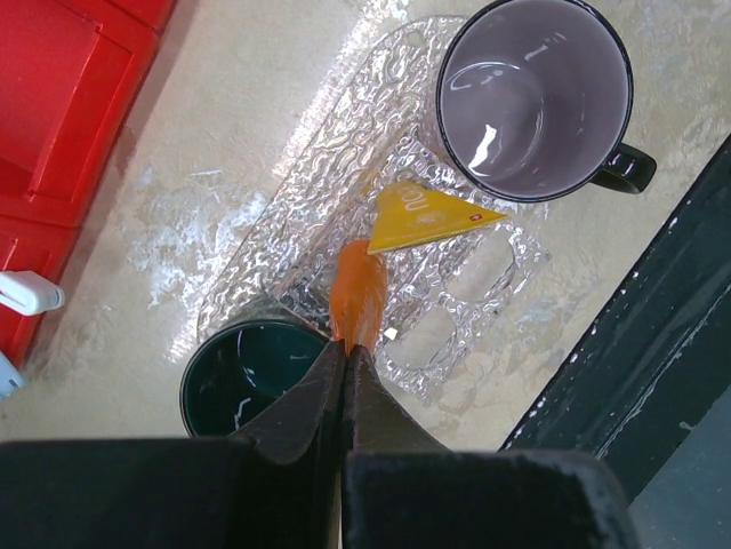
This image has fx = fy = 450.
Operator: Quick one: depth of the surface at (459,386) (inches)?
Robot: 12.6
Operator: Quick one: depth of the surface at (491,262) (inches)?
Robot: 11.9
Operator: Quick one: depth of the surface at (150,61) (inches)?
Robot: 9.9
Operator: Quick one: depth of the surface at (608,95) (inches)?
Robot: 8.0
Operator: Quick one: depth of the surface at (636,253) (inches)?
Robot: 12.1
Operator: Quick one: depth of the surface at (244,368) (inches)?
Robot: 11.4
